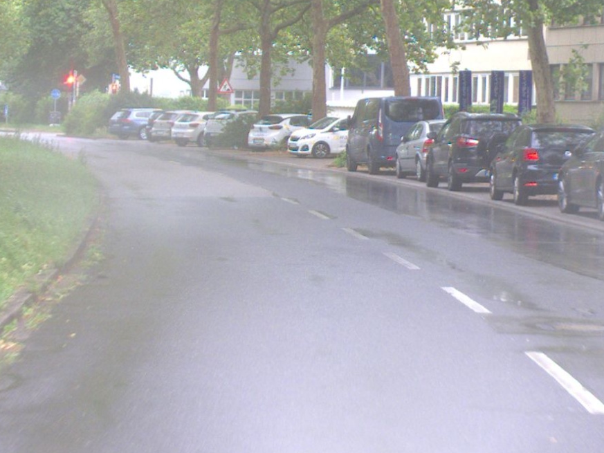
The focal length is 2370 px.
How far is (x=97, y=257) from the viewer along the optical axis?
80.5 feet

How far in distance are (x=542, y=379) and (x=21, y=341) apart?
11.7 feet

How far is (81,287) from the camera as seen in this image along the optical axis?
20.1 metres

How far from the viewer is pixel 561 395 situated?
13.1 m

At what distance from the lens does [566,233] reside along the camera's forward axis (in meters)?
41.3

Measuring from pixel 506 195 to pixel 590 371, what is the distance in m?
30.6

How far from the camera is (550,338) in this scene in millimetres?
16082

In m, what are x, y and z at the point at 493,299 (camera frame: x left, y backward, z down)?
(-1.58, -19.51, 0.59)

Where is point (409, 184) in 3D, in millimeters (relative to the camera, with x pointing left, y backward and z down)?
(-2710, -59986, -1069)

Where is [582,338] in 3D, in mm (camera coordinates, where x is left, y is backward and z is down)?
(-1936, -16383, 770)

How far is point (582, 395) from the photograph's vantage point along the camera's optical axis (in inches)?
512

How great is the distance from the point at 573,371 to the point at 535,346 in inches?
57.8

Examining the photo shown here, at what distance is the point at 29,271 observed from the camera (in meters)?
19.4

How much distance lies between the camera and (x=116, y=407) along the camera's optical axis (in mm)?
12271

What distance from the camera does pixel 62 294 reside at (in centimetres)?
1901
